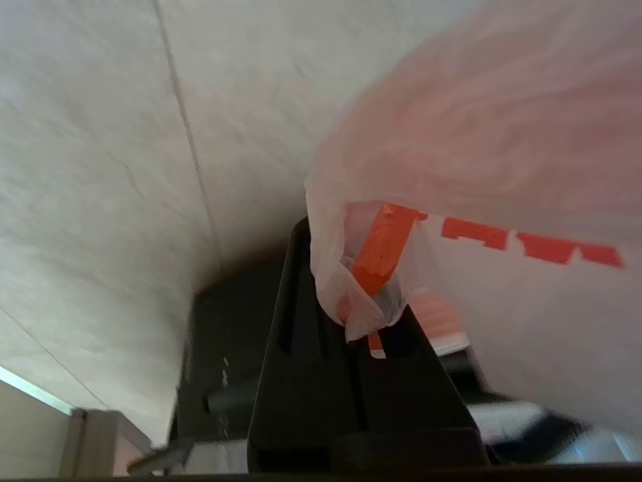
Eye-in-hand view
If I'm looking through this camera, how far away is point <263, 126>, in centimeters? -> approx. 38.3 cm
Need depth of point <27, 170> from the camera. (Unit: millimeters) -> approx. 386 mm
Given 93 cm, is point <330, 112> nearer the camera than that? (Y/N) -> Y
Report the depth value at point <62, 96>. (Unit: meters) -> approx. 0.340 m
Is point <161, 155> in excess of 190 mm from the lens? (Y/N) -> Y
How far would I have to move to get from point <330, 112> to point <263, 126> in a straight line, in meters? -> approx. 0.060 m
